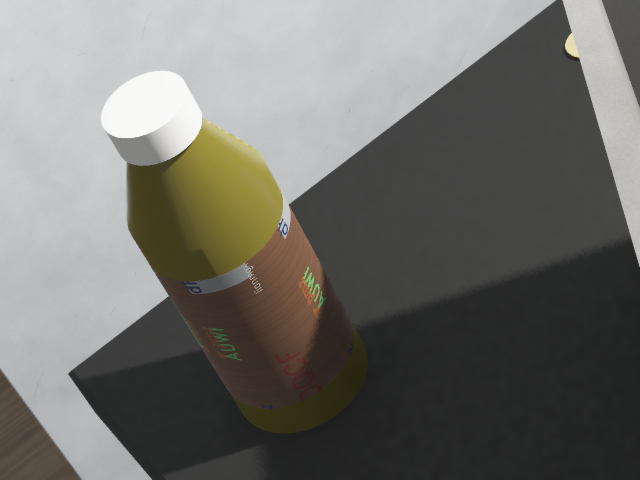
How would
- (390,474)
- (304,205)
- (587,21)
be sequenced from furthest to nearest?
(304,205), (390,474), (587,21)

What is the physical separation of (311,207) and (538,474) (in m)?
0.17

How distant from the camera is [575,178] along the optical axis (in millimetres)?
791

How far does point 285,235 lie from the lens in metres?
0.71

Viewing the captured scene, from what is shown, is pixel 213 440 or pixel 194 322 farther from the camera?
pixel 213 440

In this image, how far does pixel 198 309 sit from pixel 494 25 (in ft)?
2.03

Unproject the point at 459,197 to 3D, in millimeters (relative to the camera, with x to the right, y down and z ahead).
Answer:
(54, -16, 806)

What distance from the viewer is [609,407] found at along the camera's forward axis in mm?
712

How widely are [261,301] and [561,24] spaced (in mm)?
215

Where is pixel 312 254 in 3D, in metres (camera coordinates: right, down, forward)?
(-0.003, 0.005, 0.728)

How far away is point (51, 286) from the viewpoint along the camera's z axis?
1203mm

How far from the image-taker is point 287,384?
736mm

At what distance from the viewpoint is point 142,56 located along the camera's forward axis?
116.0 cm

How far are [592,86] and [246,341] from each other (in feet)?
0.65

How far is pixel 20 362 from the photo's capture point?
3.992 ft

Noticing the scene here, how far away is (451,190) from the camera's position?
2.658 ft

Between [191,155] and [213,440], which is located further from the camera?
[213,440]
